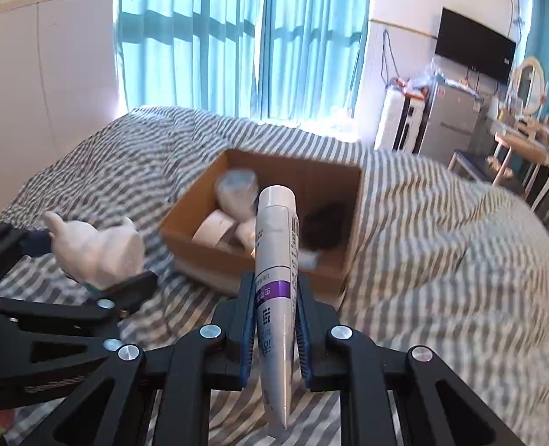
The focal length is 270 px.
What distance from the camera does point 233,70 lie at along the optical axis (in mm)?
1682

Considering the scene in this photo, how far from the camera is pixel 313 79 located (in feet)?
6.966

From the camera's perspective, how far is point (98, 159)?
489 millimetres

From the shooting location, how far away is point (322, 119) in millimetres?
2339

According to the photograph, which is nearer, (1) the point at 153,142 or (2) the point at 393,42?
(1) the point at 153,142

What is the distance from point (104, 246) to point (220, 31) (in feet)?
5.841

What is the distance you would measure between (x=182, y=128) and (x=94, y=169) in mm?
283

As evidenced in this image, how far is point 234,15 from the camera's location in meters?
1.422

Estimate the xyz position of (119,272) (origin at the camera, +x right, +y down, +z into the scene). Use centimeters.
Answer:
(-8.1, 2.7, 12.1)

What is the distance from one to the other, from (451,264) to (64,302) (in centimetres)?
52.3

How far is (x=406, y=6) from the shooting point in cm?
138.4

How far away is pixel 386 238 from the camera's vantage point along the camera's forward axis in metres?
0.395

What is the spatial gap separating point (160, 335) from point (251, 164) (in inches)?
11.06

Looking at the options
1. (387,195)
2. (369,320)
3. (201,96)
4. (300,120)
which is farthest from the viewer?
(300,120)

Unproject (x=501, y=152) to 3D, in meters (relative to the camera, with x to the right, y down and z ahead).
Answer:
(1.673, -0.500, 1.392)

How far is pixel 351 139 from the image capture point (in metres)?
1.686

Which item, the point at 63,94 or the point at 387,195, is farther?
the point at 63,94

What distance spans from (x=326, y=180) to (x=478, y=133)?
6.880ft

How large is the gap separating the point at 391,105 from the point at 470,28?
105.0 centimetres

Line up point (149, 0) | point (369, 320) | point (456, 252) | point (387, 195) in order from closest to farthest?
point (369, 320)
point (456, 252)
point (387, 195)
point (149, 0)

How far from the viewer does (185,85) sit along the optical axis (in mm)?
1309

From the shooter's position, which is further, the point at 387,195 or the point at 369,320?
the point at 387,195

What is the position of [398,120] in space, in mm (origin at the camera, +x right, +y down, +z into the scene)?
(878, -716, 1652)
